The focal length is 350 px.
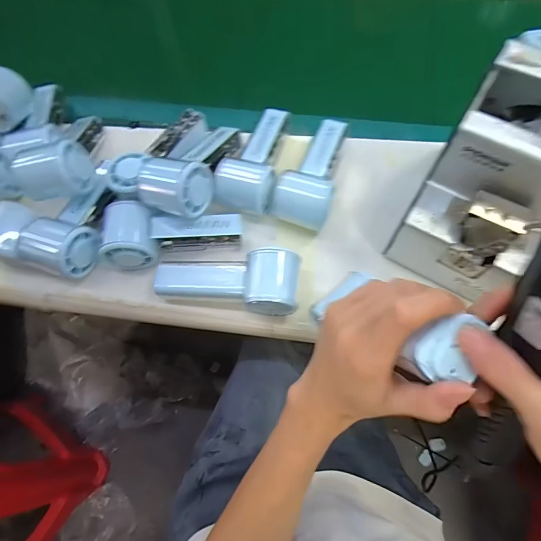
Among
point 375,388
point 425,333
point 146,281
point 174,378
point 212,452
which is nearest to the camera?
point 425,333

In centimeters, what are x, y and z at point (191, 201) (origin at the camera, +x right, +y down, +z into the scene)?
(-8.0, -7.1, 35.9)

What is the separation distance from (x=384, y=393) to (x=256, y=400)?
257mm

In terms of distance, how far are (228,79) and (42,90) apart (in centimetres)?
96.9

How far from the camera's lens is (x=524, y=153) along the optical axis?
270 millimetres

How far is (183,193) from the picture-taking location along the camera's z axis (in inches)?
13.56

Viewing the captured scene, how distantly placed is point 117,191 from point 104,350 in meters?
0.753

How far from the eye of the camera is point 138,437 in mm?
986

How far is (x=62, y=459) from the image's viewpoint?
777 millimetres

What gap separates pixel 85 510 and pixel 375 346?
1022 mm

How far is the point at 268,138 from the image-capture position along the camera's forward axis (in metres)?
0.424

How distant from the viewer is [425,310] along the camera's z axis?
191mm

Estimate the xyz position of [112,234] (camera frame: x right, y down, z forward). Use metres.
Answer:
(-0.165, -0.038, 0.368)

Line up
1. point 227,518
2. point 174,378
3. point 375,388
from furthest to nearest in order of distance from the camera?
point 174,378
point 227,518
point 375,388

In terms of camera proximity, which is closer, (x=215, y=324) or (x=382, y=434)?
(x=215, y=324)

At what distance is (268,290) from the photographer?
13.63 inches

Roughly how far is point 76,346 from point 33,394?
151 millimetres

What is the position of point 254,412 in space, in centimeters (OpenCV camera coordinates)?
(-2.0, 18.0, 44.4)

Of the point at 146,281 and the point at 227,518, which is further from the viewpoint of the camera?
the point at 146,281

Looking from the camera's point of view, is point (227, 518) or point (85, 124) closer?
point (227, 518)

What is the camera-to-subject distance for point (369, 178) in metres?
0.431

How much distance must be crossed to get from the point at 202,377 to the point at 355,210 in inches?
31.27

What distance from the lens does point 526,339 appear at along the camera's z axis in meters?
0.176
